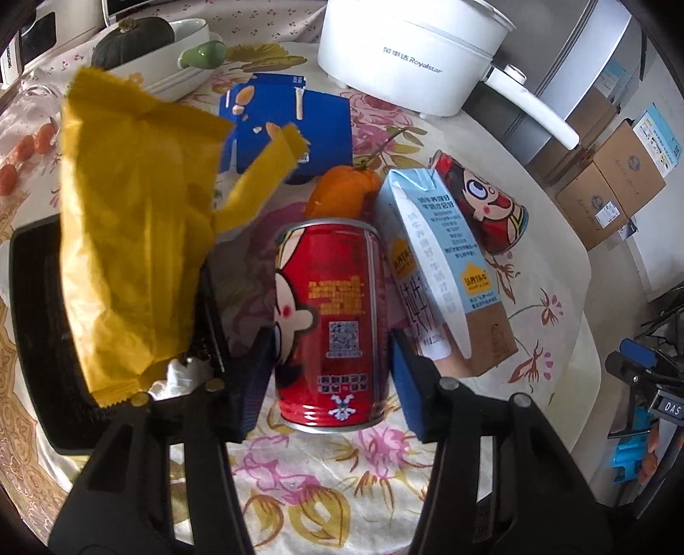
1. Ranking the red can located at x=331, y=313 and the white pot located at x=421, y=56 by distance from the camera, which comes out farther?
the white pot
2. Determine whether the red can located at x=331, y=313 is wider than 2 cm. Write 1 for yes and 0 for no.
1
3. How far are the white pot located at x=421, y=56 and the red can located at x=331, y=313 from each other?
about 26.2 cm
